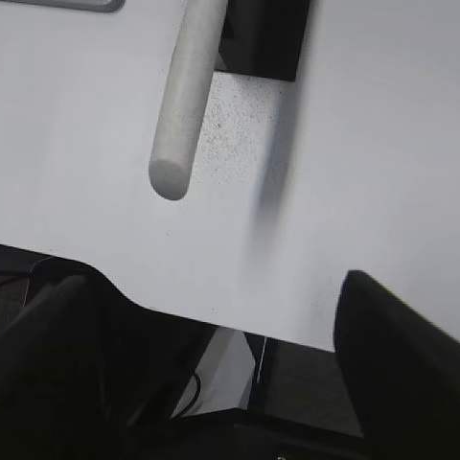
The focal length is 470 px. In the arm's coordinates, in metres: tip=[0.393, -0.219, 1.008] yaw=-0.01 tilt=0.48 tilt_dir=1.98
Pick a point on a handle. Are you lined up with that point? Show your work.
Handle: at (192, 71)
Where the gripper would land: (274, 250)
Offset right in the image ≈ -0.024 m
Offset up in the image ≈ 0.087 m
Image right, in the arm's axes = (cos(yaw), sin(yaw)) = (cos(-0.01), sin(-0.01)) = (1.000, -0.010)
Image up, in the arm's axes = (-sin(yaw), cos(yaw)) = (0.010, 1.000)
Move = offset right × image right + offset up × image up = -0.024 × (1.000, -0.010) + 0.087 × (0.010, 1.000) = (-0.023, 0.087) m
Goal = tip + move = (0.393, -0.219) + (-0.023, 0.087) = (0.370, -0.132) m
Distance to move = √((-0.023)² + 0.087²) = 0.090 m
Lined up (within 0.02 m)? 0.090 ≥ 0.02, so no
